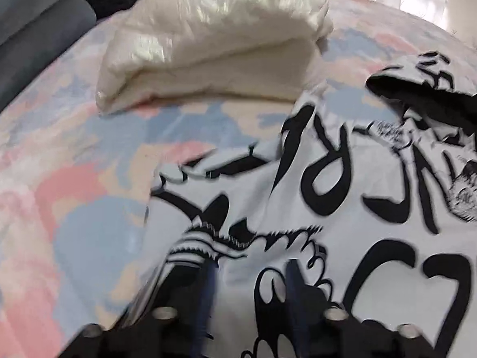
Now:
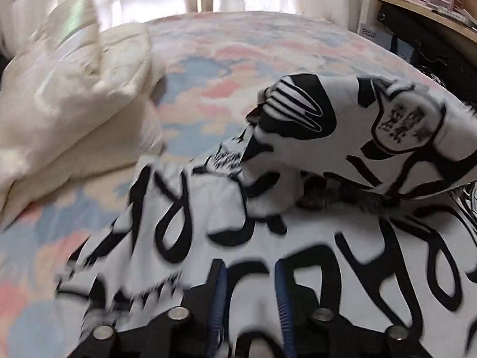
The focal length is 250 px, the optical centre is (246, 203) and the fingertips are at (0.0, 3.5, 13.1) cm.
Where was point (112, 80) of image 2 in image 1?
[298, 4]
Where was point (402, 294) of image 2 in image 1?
out of view
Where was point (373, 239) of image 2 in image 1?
out of view
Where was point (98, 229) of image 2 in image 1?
[228, 147]
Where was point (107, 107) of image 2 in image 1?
[285, 27]
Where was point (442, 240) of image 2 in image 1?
out of view
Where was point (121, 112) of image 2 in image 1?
[295, 41]
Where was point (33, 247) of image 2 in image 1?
[138, 141]
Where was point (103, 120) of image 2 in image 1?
[275, 39]
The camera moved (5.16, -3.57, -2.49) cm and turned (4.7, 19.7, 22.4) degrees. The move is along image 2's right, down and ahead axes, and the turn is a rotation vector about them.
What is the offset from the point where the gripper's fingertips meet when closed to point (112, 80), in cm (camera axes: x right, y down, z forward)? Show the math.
Same point in image 1: (298, 4)
Lens distortion: too large to triangulate
Depth by eye ≈ 20.7 cm
Right of the camera ≈ -13.8 cm
Down from the camera ≈ -12.7 cm
From the fingertips = (right, down, depth) - fingertips = (-13.8, -12.7, 20.7) - (0.0, 3.5, 13.1) = (-13.8, -16.2, 7.6) cm
Would the fingertips close on that exact spot? no
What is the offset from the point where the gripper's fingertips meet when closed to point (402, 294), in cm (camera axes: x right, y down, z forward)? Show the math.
Same point in image 1: out of view, so can't triangulate
Depth by eye ≈ 16.2 cm
Right of the camera ≈ 12.5 cm
Down from the camera ≈ 7.2 cm
From the fingertips = (right, down, depth) - fingertips = (12.5, 7.2, 16.2) - (0.0, 3.5, 13.1) = (12.5, 3.7, 3.1) cm
Would the fingertips close on that exact spot? no
